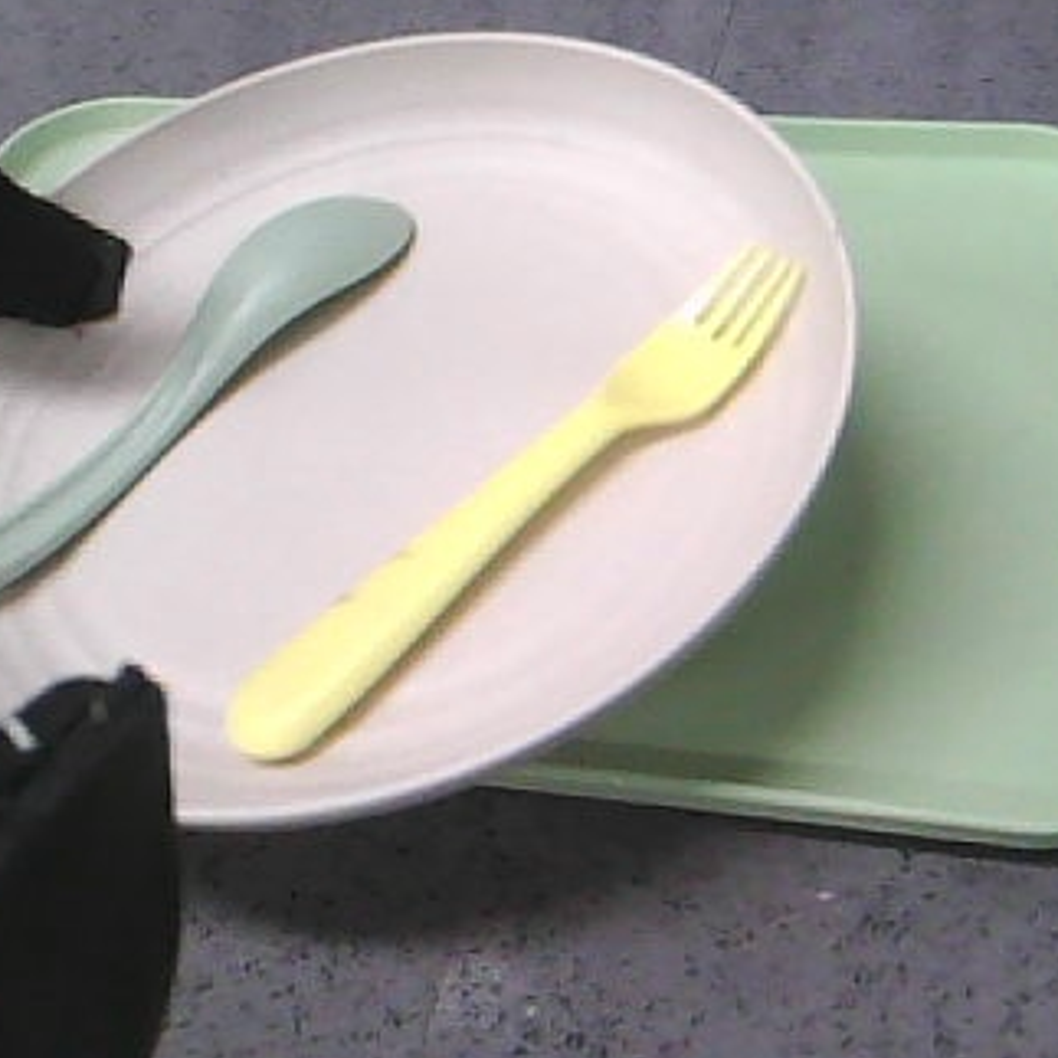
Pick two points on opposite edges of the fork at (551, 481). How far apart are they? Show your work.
Real size ≈ 15.7 cm
Edge pixels: (241, 748), (797, 270)
Size in pixels = sqrt((797 - 241)^2 + (748 - 270)^2) = 733 px
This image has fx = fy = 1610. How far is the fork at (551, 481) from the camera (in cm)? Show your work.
Depth = focal length * real size / size in pixels = 1610 * 15.7 / 733 = 34.5 cm
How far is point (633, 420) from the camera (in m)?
0.358
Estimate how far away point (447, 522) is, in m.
0.347
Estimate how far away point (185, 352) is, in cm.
39.2
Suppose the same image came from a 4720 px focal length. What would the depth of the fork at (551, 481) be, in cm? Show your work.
Depth = focal length * real size / size in pixels = 4720 * 15.7 / 733 = 101.1 cm
